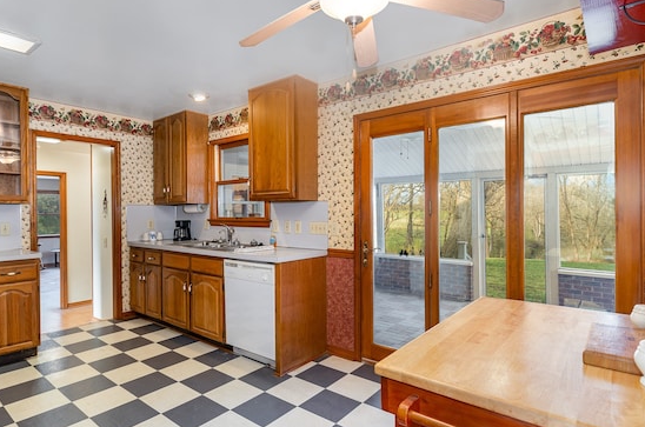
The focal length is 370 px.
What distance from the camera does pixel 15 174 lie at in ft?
10.2

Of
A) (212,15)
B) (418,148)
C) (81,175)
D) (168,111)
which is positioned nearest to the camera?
(212,15)

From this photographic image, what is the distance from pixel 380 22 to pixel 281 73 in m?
1.02

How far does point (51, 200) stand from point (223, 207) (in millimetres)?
6791

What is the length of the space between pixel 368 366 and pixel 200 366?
4.39 feet

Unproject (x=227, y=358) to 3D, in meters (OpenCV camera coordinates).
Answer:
(-0.80, 1.22, 3.11)

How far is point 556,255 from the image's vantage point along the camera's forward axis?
2.32 metres

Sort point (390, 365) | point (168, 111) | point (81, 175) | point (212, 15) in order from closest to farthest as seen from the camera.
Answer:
1. point (390, 365)
2. point (212, 15)
3. point (168, 111)
4. point (81, 175)

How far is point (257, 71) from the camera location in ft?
9.76

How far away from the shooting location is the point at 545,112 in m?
2.33

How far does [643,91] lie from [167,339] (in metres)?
3.96

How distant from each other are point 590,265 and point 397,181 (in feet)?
4.33

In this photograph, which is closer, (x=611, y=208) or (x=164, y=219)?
(x=611, y=208)

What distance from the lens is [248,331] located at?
298 cm

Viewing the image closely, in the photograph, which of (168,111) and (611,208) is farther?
(168,111)

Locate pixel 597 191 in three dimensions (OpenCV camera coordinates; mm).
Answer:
(1551, -126, 2199)

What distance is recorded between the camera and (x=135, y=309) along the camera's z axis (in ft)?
13.7

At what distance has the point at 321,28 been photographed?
7.48ft

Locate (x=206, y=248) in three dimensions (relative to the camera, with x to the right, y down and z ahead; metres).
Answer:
(-1.07, 0.33, 3.41)

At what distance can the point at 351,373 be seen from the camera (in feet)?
9.37

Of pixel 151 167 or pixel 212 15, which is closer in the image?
pixel 212 15

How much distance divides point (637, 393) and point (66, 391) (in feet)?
10.0

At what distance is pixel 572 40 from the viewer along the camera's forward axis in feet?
7.24
